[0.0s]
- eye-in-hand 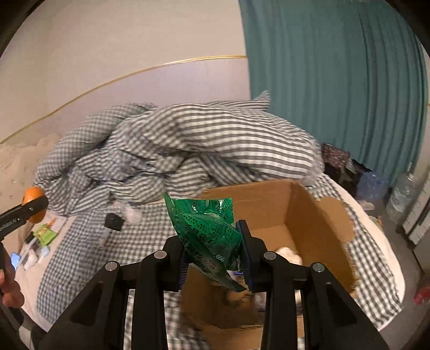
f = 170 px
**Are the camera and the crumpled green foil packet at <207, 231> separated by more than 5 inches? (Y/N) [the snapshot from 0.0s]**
N

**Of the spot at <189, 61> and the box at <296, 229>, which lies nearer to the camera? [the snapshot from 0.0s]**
the box at <296, 229>

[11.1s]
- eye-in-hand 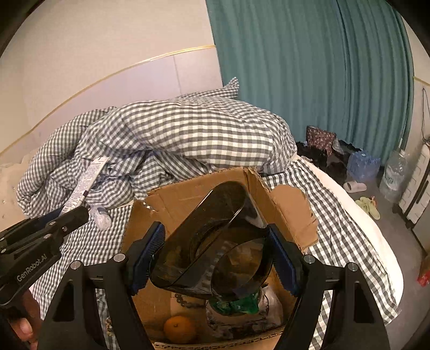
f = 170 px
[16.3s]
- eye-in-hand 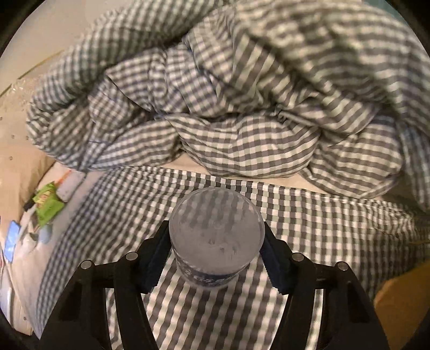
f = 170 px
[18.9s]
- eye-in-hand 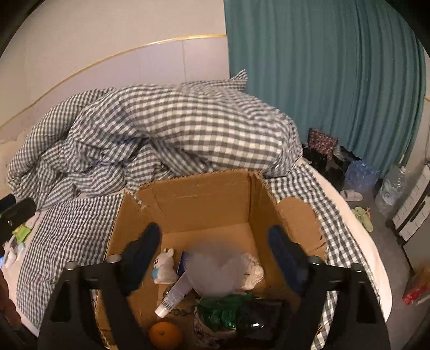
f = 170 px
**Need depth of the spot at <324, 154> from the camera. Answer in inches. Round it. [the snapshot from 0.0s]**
65 inches

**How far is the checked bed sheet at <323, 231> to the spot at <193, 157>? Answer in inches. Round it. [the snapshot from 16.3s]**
11 inches

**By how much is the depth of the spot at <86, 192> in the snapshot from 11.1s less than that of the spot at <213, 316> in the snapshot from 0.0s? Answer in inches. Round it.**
4 inches

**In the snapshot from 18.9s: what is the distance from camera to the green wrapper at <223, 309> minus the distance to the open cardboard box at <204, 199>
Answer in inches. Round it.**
-6 inches

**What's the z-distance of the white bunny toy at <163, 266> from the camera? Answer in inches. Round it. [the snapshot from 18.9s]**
10 inches

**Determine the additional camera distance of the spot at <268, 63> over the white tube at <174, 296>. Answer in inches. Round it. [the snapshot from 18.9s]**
34 inches

